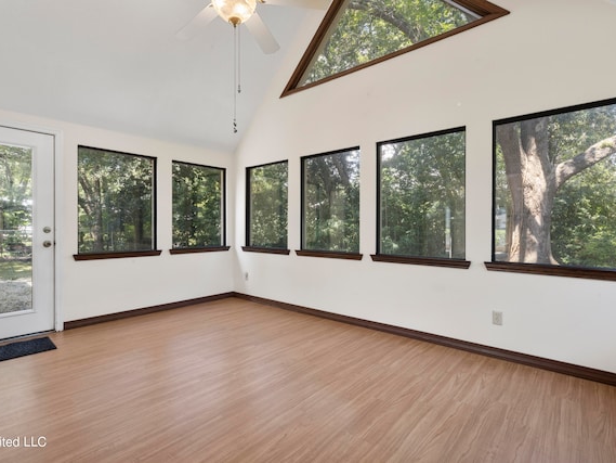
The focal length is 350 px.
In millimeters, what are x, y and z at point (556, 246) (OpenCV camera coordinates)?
(1946, 119, 2789)

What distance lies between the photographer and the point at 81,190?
151 inches

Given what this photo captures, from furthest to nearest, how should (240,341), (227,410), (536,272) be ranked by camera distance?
(240,341) → (536,272) → (227,410)

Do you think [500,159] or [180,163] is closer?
[500,159]

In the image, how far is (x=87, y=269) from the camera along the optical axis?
3.85m

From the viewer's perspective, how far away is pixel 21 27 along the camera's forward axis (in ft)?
9.18

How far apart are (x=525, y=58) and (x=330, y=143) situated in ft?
6.59

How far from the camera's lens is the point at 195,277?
490 cm

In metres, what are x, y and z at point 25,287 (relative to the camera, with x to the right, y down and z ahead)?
(-2.85, 0.57, 3.43)

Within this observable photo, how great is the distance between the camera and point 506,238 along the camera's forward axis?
3.02 metres

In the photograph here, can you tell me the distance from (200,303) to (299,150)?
2550mm

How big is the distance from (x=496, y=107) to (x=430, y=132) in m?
0.58

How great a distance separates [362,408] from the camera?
7.12ft

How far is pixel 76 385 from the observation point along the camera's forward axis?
2.40m

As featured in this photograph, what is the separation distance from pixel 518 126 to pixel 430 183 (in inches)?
33.3

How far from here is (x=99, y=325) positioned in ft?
12.6

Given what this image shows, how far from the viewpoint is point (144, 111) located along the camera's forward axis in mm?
4037

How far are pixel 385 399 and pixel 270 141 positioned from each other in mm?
3607

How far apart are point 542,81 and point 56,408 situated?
4127 millimetres

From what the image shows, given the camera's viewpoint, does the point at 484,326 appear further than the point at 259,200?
No

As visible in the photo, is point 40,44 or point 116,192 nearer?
point 40,44

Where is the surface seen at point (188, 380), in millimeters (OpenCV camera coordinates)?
(-871, 1082, 2516)

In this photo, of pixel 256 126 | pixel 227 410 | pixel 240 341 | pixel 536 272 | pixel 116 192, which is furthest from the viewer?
pixel 256 126
